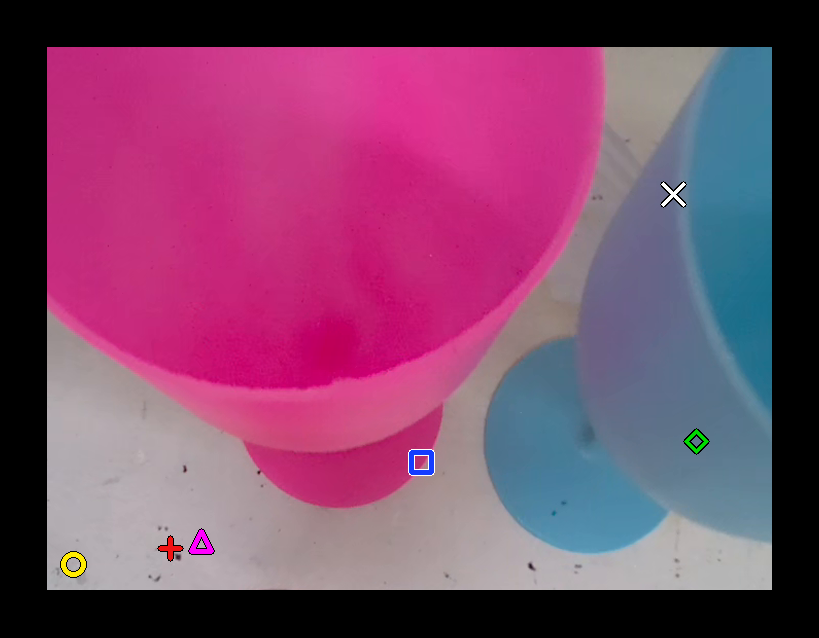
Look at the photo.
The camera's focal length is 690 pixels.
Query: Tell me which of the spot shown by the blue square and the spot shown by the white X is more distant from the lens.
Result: spot shown by the blue square
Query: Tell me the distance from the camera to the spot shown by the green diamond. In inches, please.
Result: 4.0
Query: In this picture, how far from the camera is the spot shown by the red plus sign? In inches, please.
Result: 9.0
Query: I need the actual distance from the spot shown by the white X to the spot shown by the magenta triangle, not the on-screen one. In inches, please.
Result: 7.6
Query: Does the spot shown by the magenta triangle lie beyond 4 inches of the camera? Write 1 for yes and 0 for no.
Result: 1
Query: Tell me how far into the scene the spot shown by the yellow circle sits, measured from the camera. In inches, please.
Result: 8.9
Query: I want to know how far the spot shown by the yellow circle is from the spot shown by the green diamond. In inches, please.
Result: 8.3
